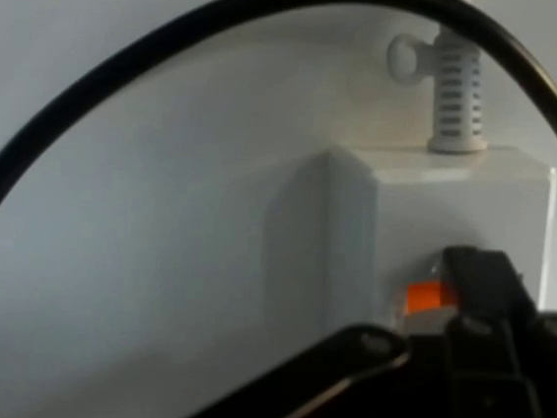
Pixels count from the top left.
Where along the depth axis is the spot at (80,321), counting from the camera?

7.8 inches.

Find the orange switch and give the pixel. If something is missing from the image, reply "missing".

(427,298)

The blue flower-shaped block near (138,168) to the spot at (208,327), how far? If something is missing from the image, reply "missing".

missing

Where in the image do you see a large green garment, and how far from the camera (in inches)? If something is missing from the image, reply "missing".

missing

i need the depth for the spot at (178,196)

7.6 inches.

